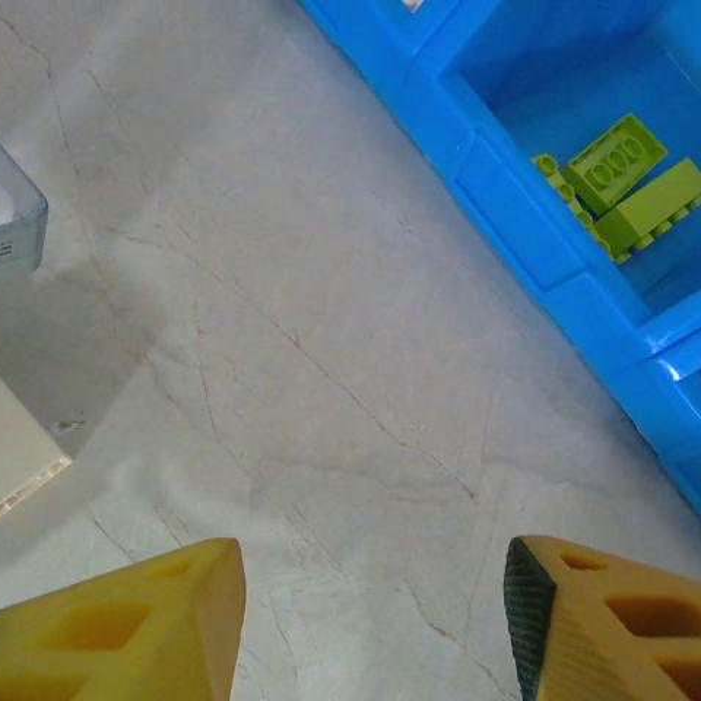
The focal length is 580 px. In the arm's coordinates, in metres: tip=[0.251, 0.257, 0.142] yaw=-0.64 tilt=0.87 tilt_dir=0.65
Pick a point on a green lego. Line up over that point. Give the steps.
Green lego: at (672, 196)
Where the gripper would land: (266, 571)
Gap right in the picture ≈ 0.182 m
Gap up in the picture ≈ 0.171 m
Picture right, in the arm's axes = (cos(yaw), sin(yaw)) = (cos(-0.64), sin(-0.64)) = (0.802, -0.597)
Picture up, in the arm's axes = (-sin(yaw), cos(yaw)) = (0.597, 0.802)
Move = gap right × picture right + gap up × picture up = 0.182 × (0.802, -0.597) + 0.171 × (0.597, 0.802) = (0.248, 0.028) m
New position = tip + move = (0.251, 0.257) + (0.248, 0.028) = (0.499, 0.285) m
Length of the move = √(0.248² + 0.028²) = 0.250 m
Lined up already (within 0.02 m)? 0.250 ≥ 0.02, so no
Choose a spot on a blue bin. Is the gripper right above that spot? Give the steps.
Blue bin: at (494, 83)
Where the gripper would land: (266, 571)
Gap right in the picture ≈ 0.091 m
Gap up in the picture ≈ 0.218 m
Picture right, in the arm's axes = (cos(yaw), sin(yaw)) = (cos(-0.64), sin(-0.64)) = (0.802, -0.597)
Picture up, in the arm's axes = (-sin(yaw), cos(yaw)) = (0.597, 0.802)
Move = gap right × picture right + gap up × picture up = 0.091 × (0.802, -0.597) + 0.218 × (0.597, 0.802) = (0.203, 0.121) m
New position = tip + move = (0.251, 0.257) + (0.203, 0.121) = (0.454, 0.378) m
Length of the move = √(0.203² + 0.121²) = 0.236 m
Lined up (within 0.02 m)? 0.236 ≥ 0.02, so no
